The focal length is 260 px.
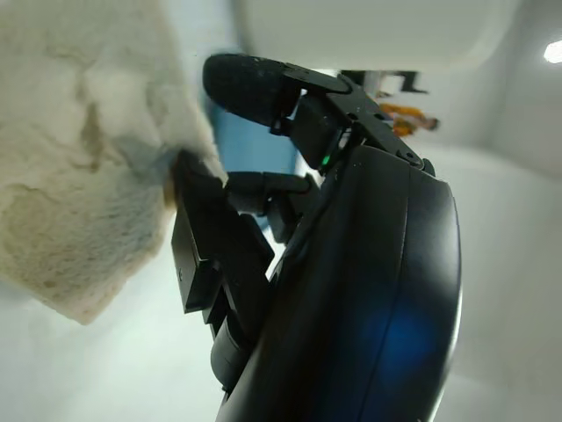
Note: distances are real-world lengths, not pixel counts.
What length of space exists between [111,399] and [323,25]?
0.912 ft

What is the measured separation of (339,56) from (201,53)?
0.322 ft

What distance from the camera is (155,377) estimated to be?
0.207 m

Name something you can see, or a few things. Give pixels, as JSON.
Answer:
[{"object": "bread", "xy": [79, 176]}]

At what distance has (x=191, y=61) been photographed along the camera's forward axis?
0.154 m

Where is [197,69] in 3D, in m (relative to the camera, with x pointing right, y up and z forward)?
(-0.046, 0.084, 0.159)

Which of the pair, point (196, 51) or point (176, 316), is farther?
point (176, 316)

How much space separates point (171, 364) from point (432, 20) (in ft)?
1.022

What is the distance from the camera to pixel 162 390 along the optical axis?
21.8 cm

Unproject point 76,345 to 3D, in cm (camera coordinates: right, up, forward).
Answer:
(-10.1, -7.0, 13.4)

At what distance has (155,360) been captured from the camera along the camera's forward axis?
7.94 inches

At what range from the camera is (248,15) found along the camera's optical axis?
0.601ft

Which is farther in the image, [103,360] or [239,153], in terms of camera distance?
[239,153]

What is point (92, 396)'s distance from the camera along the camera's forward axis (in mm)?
150

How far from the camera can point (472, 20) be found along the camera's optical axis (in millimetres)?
147

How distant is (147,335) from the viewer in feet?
0.608
